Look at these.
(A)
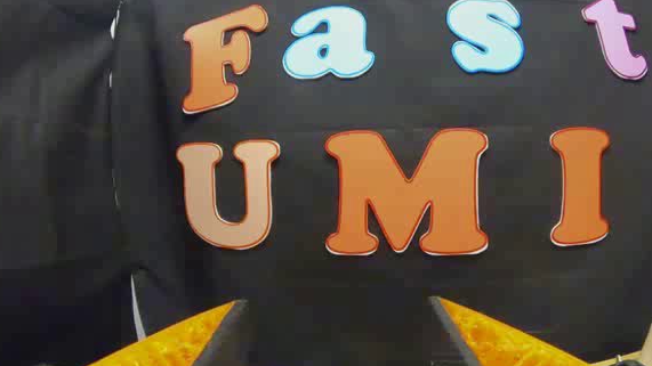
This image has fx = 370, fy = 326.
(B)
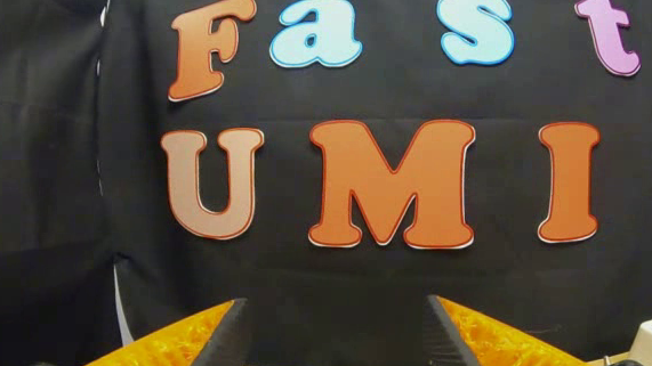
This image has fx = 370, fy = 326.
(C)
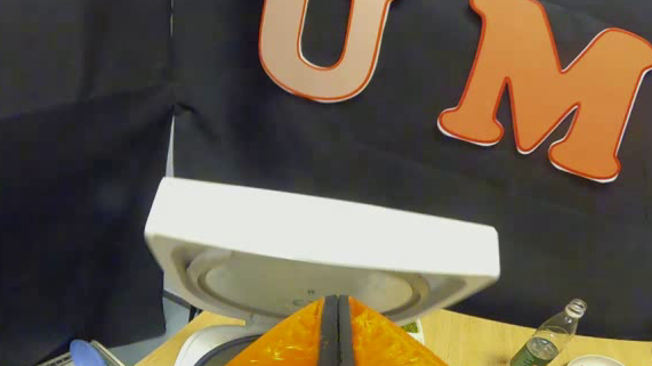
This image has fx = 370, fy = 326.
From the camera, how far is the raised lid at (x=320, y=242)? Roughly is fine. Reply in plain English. Somewhere near 0.15 meters.
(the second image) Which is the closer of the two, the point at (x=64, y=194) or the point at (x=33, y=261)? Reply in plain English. The point at (x=33, y=261) is closest.
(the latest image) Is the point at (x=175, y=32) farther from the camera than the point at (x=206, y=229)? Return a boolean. true
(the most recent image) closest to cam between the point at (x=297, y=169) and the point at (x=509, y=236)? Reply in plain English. The point at (x=509, y=236) is closer to the camera.
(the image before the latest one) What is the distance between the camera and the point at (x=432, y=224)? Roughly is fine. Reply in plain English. 0.73 meters or so.
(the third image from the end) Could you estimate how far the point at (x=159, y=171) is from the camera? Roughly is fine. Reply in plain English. The depth is 1.04 meters.
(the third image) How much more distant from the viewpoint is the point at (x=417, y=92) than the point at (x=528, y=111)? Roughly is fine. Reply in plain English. It's 0.09 meters farther away.
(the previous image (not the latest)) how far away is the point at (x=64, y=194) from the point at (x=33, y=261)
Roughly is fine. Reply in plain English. 0.25 meters
